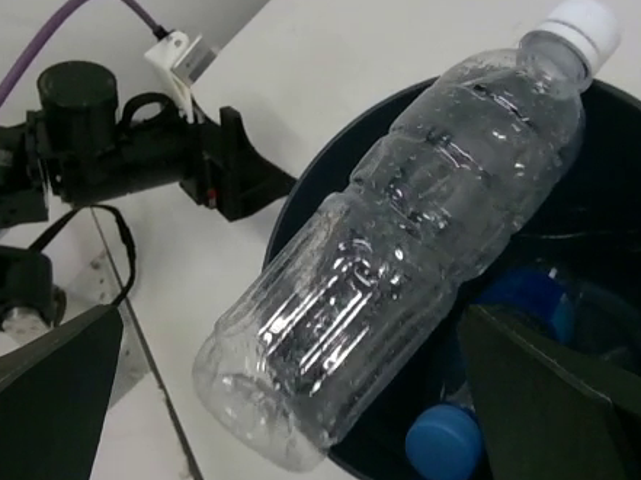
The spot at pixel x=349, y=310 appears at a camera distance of 0.19 m.
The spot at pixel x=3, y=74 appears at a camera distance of 0.78 m.
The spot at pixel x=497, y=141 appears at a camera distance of 0.21 m.
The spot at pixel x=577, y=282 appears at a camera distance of 0.39 m.
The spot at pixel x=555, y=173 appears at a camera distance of 0.22 m.
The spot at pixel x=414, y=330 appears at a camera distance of 0.20 m.
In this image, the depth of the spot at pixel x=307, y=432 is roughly 0.19 m.
